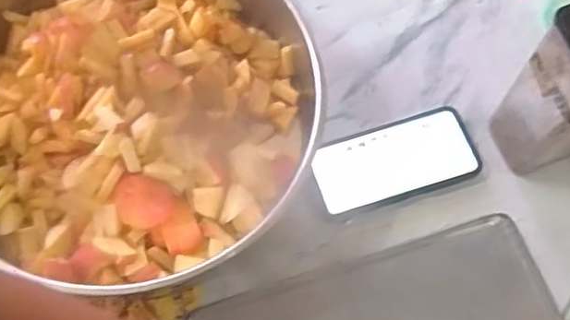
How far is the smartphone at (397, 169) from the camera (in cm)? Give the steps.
Opposite edges: (317, 188), (470, 136)
True size across the line of sight ≈ 16.1 cm
Size in pixels = √((470 - 317)² + (188 - 136)²) = 162 px
Focal length ≈ 640 px
Distance = focal length · true size / size in pixels = 640 · 16.1 / 162 = 63.6 cm
